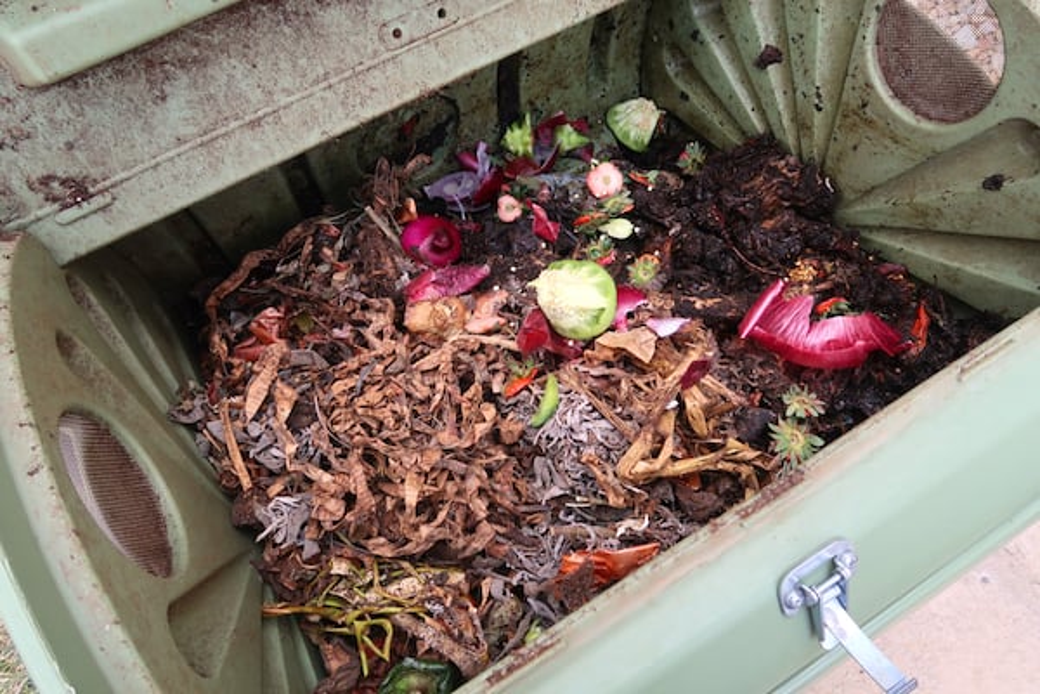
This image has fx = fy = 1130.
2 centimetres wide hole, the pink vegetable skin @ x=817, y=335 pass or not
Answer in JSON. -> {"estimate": false}
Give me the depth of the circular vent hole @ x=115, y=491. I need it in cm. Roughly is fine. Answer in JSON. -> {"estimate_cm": 56}
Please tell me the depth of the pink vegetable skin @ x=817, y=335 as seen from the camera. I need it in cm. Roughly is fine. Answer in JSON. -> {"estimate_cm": 68}
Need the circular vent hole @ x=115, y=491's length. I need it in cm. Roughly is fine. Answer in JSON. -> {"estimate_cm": 9}
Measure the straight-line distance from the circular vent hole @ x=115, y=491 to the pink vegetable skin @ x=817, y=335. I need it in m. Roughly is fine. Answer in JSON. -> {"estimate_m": 0.41}
